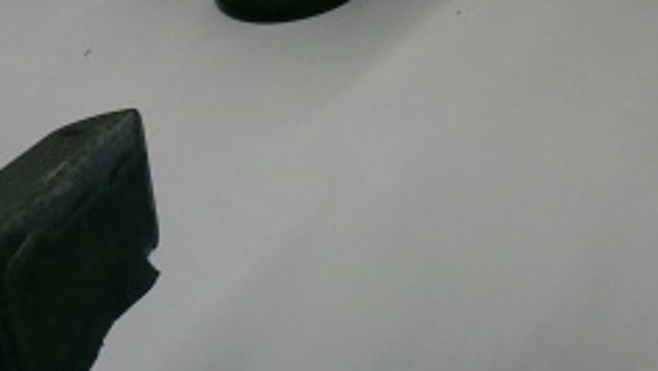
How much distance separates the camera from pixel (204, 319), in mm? about 172 mm
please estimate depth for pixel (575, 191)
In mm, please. about 179 mm
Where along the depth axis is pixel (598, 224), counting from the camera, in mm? about 169 mm
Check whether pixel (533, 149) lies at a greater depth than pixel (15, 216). yes
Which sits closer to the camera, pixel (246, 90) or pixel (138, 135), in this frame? pixel (138, 135)
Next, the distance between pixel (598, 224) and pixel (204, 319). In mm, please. about 115 mm
